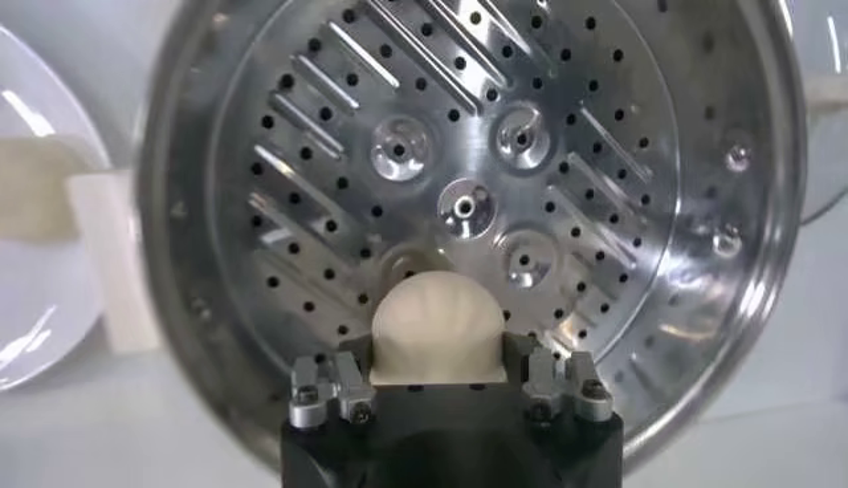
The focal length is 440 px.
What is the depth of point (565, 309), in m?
0.283
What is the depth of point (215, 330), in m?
0.213
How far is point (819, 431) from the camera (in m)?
0.578
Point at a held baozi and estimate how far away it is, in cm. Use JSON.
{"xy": [437, 325], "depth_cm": 22.6}
